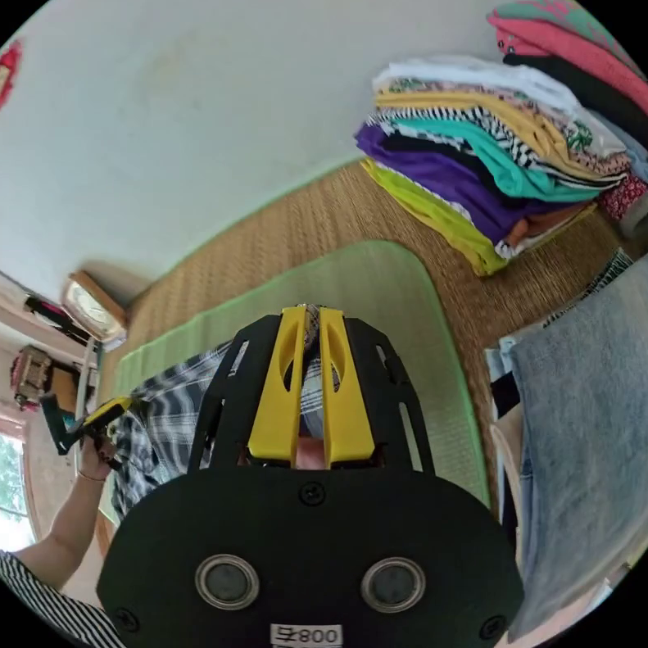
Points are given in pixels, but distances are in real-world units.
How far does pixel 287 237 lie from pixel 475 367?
0.38 meters

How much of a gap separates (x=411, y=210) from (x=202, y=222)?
1.629 ft

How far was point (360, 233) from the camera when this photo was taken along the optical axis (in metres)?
0.35

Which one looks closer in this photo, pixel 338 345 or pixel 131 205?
pixel 338 345

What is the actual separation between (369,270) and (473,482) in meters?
0.29

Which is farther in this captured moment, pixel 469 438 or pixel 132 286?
pixel 132 286

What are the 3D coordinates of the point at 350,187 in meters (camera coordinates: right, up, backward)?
(0.053, 0.266, -0.398)

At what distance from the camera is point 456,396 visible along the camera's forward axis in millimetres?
219

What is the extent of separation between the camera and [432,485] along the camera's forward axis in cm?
4.7

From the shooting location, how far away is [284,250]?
41.0 centimetres

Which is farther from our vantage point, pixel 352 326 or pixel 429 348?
pixel 429 348

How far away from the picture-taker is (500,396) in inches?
5.97

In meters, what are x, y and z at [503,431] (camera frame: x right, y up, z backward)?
(0.131, -0.078, -0.127)

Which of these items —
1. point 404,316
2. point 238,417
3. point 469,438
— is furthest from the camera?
point 404,316

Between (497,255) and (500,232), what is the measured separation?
0.06 meters

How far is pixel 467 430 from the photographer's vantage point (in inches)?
7.92

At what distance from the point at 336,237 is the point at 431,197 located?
0.17m

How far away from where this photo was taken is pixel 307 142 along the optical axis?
0.38m

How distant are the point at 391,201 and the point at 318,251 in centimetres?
15.4

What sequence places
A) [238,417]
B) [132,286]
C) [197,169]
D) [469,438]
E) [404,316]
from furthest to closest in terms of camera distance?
[132,286] → [197,169] → [404,316] → [469,438] → [238,417]

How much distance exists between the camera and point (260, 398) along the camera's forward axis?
2.86 inches

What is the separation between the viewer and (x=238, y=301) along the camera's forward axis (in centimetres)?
41.7

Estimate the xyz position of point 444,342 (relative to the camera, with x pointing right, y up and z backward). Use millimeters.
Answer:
(140, -22, -245)
